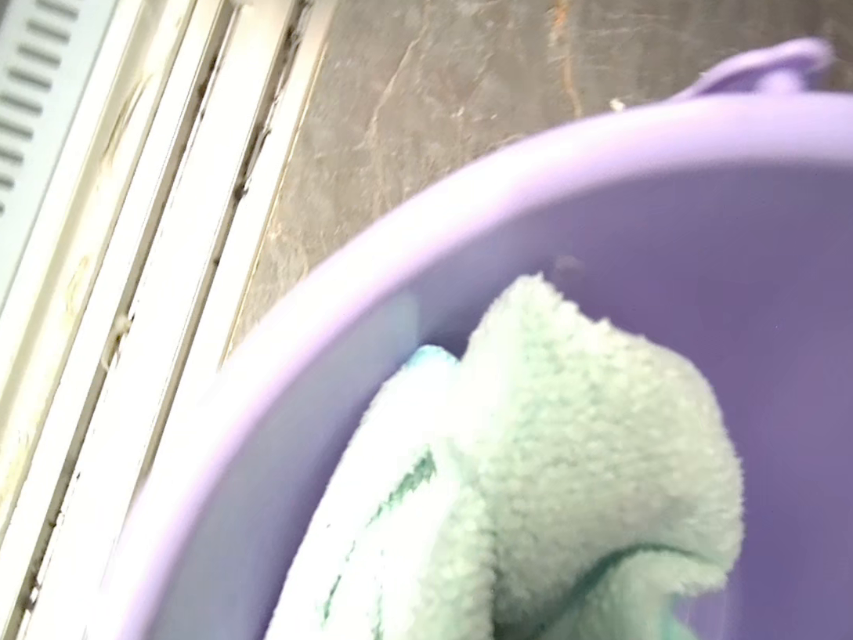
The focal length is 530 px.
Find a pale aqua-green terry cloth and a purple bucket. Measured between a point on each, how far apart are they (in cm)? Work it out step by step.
Pale aqua-green terry cloth: at (486, 475), depth ≈ 7.7 cm
Purple bucket: at (710, 192), depth ≈ 7.8 cm
Difference across the image ≈ 5.2 cm
Depth difference = 7.8 − 7.7 = 0.1 cm
Distance = √(difference across the image² + depth difference²) = √(5.2² + 0.1²) = 5.2 cm
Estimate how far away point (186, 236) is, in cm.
25.1
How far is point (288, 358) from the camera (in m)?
0.077
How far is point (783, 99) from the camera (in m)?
0.074
